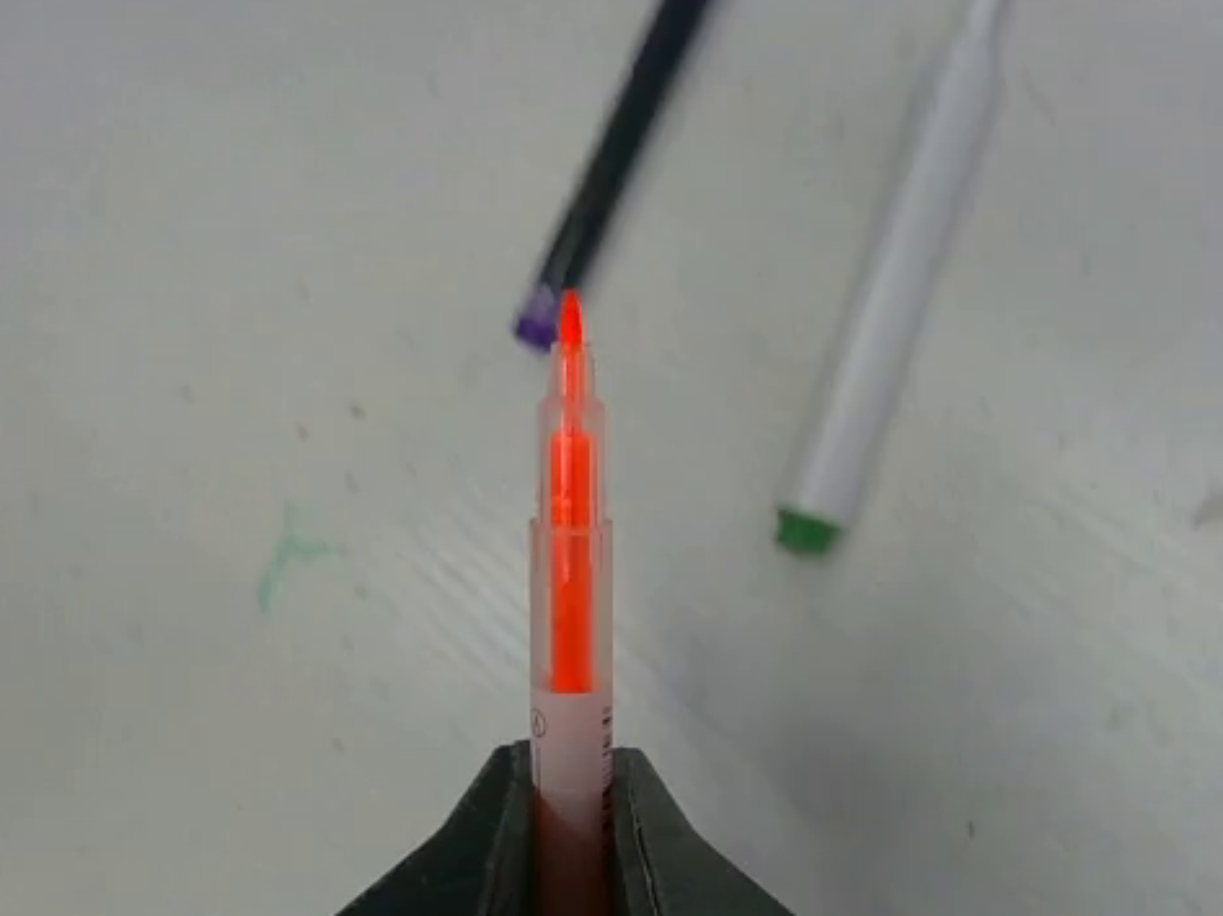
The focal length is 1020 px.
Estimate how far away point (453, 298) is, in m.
0.223
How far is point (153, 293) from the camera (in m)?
0.254
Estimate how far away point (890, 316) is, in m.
0.184
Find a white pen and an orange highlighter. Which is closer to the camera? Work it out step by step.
White pen: pixel (823, 492), depth ≈ 18.4 cm
Orange highlighter: pixel (570, 529), depth ≈ 11.3 cm
Compare the depths: 11.3 < 18.4
Answer: orange highlighter
